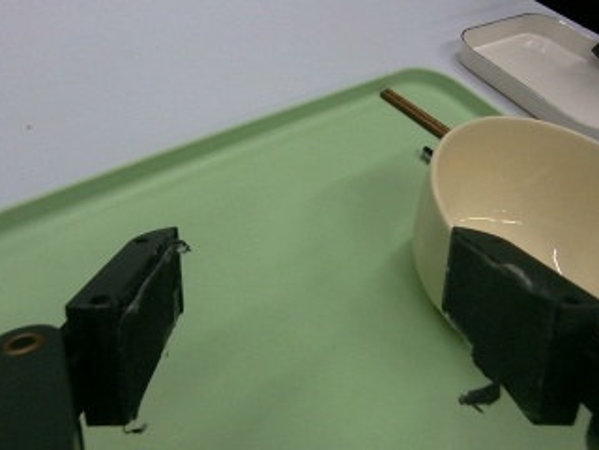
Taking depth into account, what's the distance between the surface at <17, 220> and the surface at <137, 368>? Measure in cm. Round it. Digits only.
16
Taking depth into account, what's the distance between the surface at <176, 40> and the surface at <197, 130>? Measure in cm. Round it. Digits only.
11
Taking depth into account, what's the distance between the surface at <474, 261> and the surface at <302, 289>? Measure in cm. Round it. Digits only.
12
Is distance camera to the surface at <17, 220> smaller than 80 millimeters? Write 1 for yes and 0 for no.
0
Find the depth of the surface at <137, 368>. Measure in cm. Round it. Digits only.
7
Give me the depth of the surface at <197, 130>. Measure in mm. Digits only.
256
